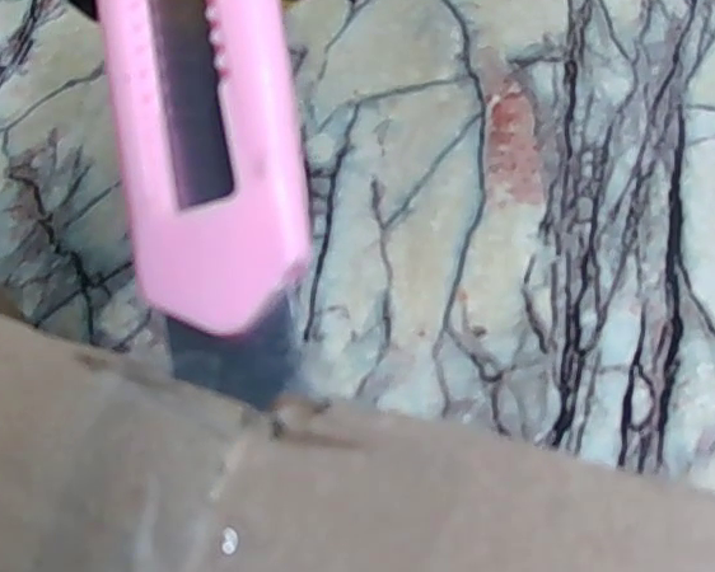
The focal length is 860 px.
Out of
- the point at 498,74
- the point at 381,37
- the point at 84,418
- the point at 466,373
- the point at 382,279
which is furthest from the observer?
the point at 381,37

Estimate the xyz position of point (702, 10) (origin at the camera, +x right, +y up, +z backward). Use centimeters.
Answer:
(16.0, 12.8, -35.5)

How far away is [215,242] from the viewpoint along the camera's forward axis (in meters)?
0.109

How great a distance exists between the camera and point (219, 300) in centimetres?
10.8

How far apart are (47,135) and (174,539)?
336 mm

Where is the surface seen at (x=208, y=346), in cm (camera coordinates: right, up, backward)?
(-1.9, -0.8, -11.0)

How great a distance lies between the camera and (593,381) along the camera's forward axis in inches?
10.68

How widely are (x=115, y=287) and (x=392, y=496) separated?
260 mm

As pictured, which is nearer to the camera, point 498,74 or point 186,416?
point 186,416

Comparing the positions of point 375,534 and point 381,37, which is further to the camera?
point 381,37

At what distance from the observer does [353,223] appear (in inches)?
12.76

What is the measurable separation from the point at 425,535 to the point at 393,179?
254mm

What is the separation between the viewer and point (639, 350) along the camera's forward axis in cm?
27.4

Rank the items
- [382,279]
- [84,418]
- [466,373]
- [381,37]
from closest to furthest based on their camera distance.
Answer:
[84,418] < [466,373] < [382,279] < [381,37]

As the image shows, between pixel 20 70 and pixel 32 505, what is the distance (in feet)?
1.241

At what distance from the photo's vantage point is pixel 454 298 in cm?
29.8

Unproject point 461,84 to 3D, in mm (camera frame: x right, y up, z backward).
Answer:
(44, 85, -353)

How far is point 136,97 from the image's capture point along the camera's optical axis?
0.117 m

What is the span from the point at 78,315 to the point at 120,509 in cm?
24.3

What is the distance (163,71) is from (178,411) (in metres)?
0.050

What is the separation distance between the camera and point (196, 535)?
3.65 inches

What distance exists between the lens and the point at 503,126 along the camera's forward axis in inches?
13.25

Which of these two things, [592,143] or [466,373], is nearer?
[466,373]
